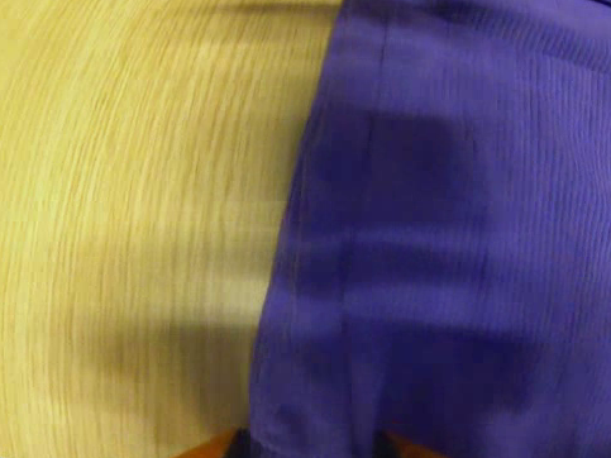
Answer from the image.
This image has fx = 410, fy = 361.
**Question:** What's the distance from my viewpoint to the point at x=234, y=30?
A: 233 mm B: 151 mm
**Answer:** B

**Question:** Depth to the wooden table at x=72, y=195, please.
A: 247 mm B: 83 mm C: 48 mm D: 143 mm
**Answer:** D

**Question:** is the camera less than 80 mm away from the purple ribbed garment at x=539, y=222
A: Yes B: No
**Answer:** B

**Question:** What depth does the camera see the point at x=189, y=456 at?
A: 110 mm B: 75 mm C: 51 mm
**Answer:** A

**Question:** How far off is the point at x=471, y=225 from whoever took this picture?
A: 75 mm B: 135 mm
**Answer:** B

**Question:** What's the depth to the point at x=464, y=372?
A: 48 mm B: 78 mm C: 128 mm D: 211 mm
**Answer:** C

